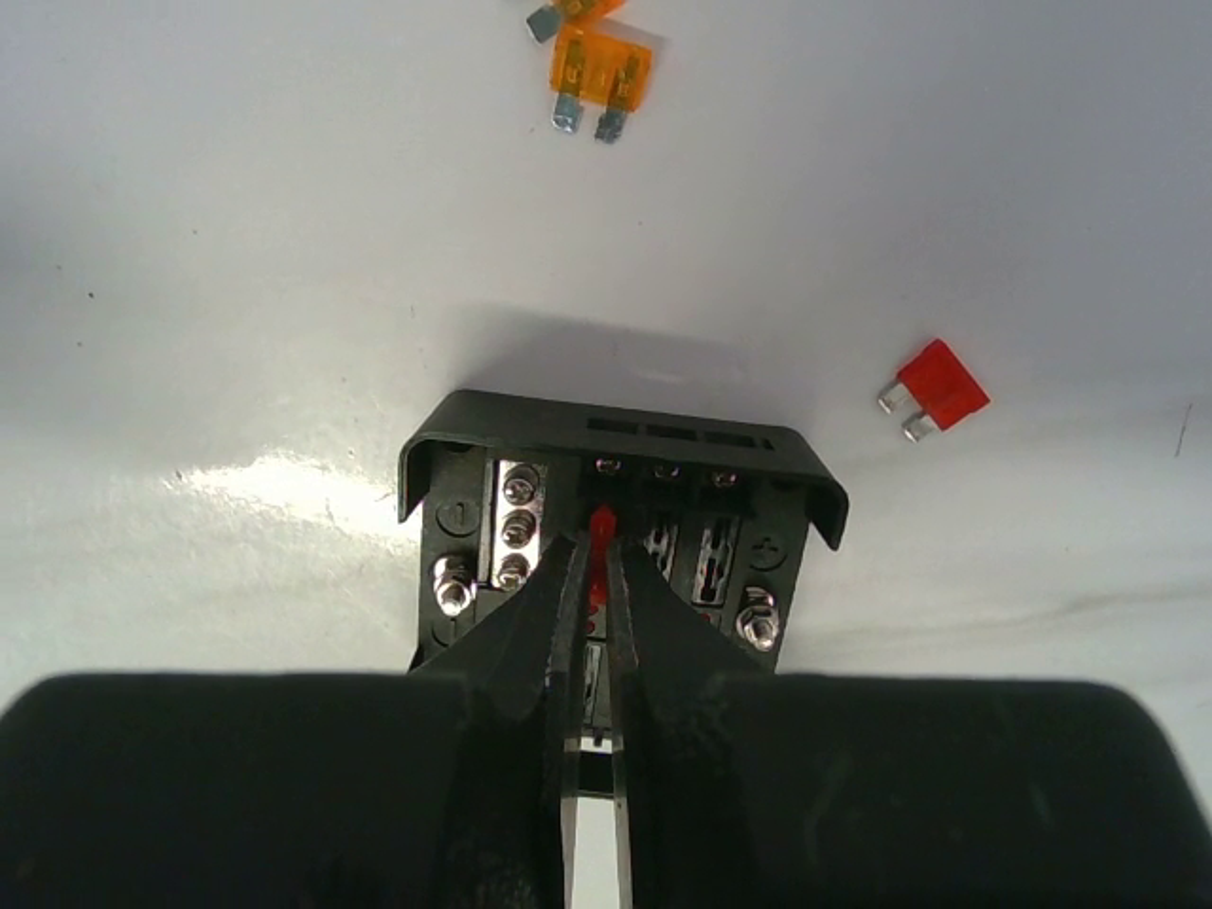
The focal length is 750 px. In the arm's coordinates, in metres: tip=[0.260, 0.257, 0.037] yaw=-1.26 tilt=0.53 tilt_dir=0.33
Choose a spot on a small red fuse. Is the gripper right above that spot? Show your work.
Small red fuse: at (936, 383)
Where the gripper would land: (583, 543)
Offset right in the image: about 0.079 m
Offset up in the image: about 0.026 m
Image right, in the arm's axes = (cos(yaw), sin(yaw)) = (cos(-1.26), sin(-1.26)) = (0.306, -0.952)
Image up, in the arm's axes = (-sin(yaw), cos(yaw)) = (0.952, 0.306)
Move = offset right * image right + offset up * image up = 0.079 * (0.306, -0.952) + 0.026 * (0.952, 0.306) = (0.049, -0.067) m
Target = tip + move = (0.260, 0.257) + (0.049, -0.067) = (0.309, 0.190) m
Length of the move = sqrt(0.049^2 + (-0.067)^2) = 0.083 m
Lined up (within 0.02 m)? 0.083 >= 0.02, so no
